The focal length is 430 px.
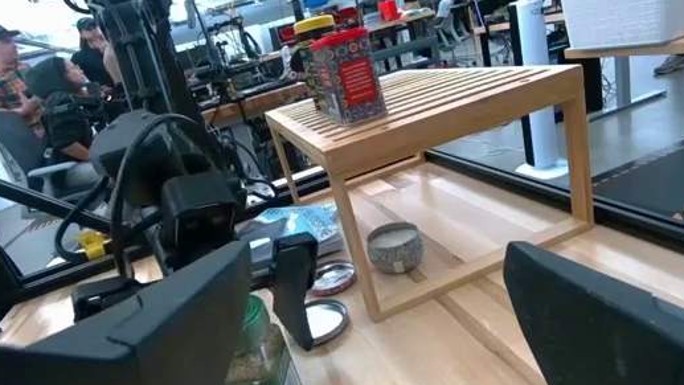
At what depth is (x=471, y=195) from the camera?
587 mm

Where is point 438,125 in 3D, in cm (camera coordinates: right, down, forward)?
(8.1, -5.6, 35.8)

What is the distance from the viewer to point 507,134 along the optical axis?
3394mm

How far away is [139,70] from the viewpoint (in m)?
0.438

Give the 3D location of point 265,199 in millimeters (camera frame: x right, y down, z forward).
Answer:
(-137, 12, 766)

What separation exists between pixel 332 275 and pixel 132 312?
42.1 cm

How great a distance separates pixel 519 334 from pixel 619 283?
0.916ft

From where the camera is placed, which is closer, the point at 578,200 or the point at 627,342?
the point at 627,342

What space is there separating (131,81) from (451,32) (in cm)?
416.9

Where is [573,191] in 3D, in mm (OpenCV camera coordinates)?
(236, -1, 436)

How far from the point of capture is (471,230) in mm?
499

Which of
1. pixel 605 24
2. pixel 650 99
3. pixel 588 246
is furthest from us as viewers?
pixel 650 99

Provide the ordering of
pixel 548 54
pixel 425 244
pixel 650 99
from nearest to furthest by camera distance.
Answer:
pixel 425 244 < pixel 548 54 < pixel 650 99

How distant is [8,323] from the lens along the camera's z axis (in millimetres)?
612

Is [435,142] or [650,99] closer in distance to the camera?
[435,142]

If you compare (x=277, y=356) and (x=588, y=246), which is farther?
(x=588, y=246)

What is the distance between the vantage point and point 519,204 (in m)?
0.526

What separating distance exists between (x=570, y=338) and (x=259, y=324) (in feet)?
0.624

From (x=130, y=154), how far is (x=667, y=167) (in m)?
2.613

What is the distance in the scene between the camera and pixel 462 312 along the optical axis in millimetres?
371

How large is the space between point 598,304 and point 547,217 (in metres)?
0.448

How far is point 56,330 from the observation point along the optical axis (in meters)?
0.553

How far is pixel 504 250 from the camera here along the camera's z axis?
17.03 inches
